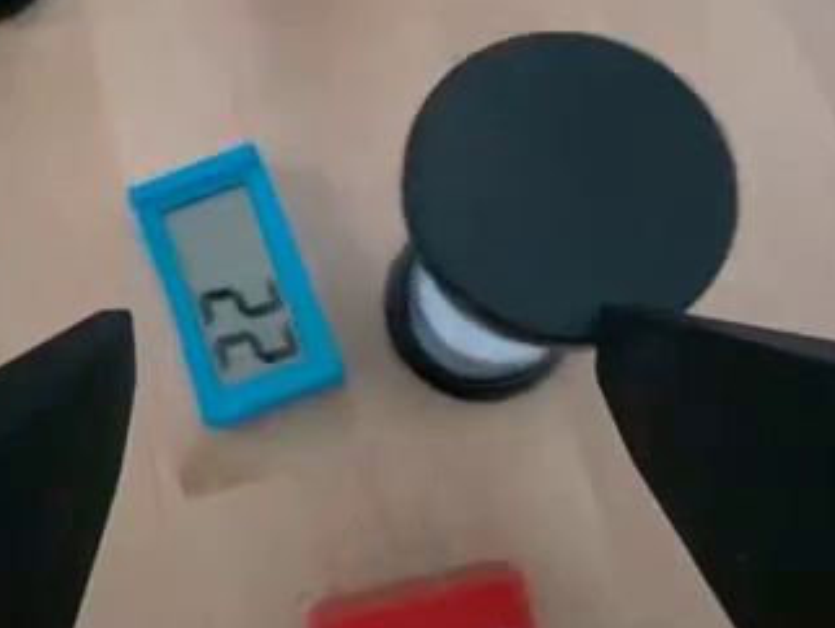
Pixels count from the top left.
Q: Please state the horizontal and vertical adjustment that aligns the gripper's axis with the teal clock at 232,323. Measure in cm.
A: left 2.6 centimeters, then down 4.2 centimeters
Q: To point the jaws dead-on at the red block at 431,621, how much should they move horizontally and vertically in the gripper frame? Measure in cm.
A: right 1.6 centimeters, then down 8.2 centimeters
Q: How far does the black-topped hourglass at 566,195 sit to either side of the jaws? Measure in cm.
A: right 2.7 centimeters
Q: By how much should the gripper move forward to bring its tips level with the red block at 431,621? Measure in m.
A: ~0.032 meters
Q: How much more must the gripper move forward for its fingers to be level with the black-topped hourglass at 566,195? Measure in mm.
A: ~15 millimeters
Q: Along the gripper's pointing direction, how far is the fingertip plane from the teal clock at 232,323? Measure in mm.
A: ~83 millimeters
